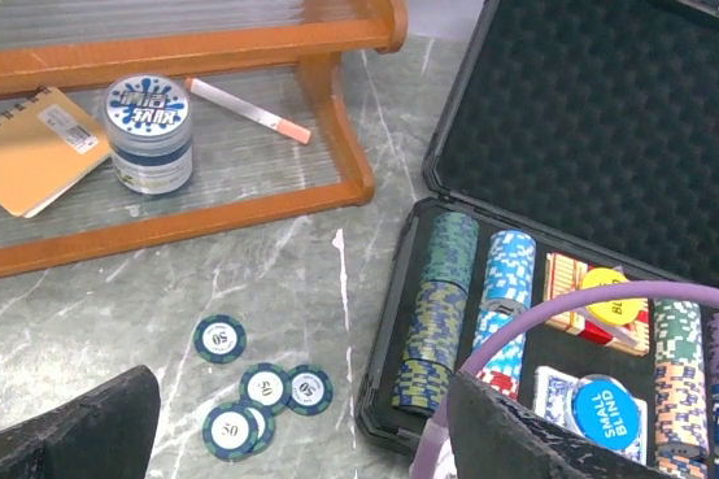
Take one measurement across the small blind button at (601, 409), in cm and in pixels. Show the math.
Physical span ~ 5.4 cm
Edge pixels: (574, 396), (640, 429)
Apparent span = sqrt((640 - 574)**2 + (429 - 396)**2) = 74 px
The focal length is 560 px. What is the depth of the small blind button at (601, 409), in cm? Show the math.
Depth = focal length * physical span / apparent span = 560 * 5.4 / 74 = 40.9 cm
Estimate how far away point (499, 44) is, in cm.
46.3
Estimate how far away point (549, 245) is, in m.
0.481
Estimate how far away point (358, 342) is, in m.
0.465
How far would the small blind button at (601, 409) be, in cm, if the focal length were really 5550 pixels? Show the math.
Depth = focal length * physical span / apparent span = 5550 * 5.4 / 74 = 405.0 cm
